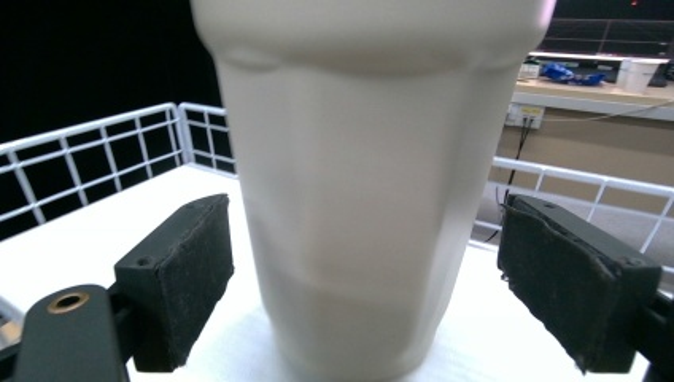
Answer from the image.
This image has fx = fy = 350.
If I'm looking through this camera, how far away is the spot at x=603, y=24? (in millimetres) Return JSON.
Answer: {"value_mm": 1442}
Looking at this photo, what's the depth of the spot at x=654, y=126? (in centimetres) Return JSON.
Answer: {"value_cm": 117.2}
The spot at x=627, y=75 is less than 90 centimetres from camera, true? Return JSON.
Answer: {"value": false}
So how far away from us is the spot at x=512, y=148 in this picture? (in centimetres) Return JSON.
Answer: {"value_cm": 139.0}
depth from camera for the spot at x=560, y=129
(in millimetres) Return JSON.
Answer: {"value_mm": 1292}
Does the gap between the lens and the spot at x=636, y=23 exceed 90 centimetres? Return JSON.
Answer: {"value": true}
